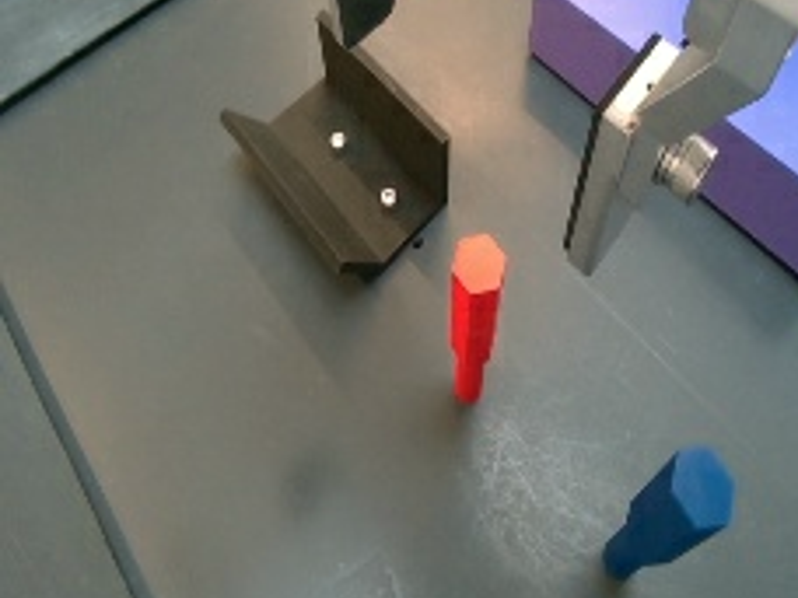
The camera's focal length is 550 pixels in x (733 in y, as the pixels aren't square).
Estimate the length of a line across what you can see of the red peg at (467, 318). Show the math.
Actual span: about 2.1 cm
Edges: (449, 316), (494, 321)
Apparent span = sqrt((494 - 449)^2 + (321 - 316)^2) = 45 px
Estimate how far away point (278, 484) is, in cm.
28.3
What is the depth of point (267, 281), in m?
0.334
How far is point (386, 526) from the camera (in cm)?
27.5
